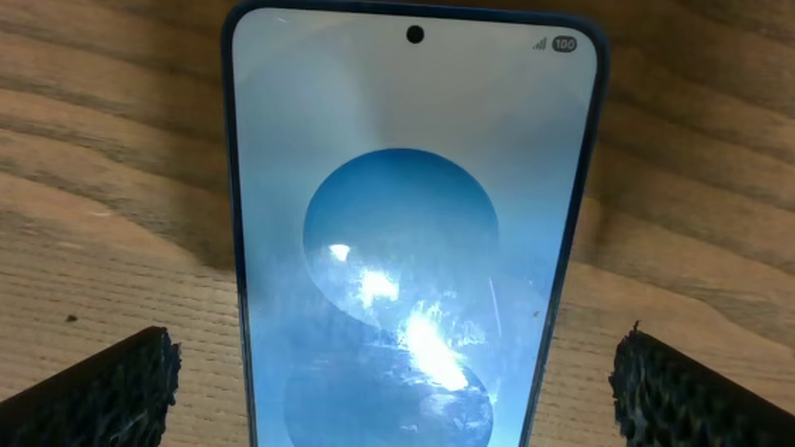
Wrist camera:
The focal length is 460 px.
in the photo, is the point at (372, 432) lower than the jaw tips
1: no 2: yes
2
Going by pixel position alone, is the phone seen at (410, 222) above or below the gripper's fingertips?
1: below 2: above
2
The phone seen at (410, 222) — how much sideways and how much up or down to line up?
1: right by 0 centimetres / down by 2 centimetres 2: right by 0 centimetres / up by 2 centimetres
2
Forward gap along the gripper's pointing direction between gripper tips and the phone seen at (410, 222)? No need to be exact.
2 centimetres
